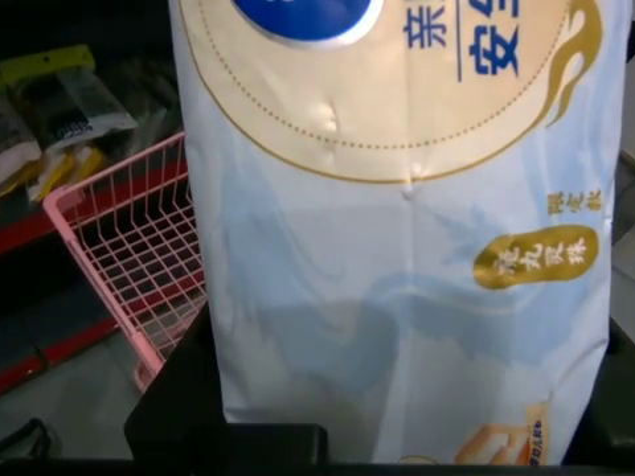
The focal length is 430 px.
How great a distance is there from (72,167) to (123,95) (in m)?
0.20

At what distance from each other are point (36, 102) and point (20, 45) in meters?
0.12

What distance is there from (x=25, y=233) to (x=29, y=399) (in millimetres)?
519

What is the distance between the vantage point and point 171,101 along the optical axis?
0.93 meters

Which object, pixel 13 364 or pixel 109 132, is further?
pixel 13 364

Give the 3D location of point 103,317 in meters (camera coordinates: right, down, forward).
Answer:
(-0.533, 0.201, 1.127)

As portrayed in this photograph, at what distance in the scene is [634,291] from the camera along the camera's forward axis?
1.55 metres

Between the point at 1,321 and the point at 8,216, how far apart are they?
42.2 centimetres

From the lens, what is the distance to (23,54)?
867 millimetres

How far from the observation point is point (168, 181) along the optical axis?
0.89 m

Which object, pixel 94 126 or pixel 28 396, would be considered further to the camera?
pixel 28 396

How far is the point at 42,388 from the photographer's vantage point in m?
1.11

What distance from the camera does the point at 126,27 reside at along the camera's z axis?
0.95m

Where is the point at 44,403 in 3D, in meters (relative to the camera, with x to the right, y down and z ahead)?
(-0.660, 0.404, 1.100)

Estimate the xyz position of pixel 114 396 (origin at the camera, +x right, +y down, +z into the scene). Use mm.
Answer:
(-511, 400, 1132)

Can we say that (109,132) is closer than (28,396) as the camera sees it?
Yes

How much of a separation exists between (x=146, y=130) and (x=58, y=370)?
679mm

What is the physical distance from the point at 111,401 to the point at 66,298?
11.15 inches

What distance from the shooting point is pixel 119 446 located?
3.489 feet

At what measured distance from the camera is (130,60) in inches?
38.94

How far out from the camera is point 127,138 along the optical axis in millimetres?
857
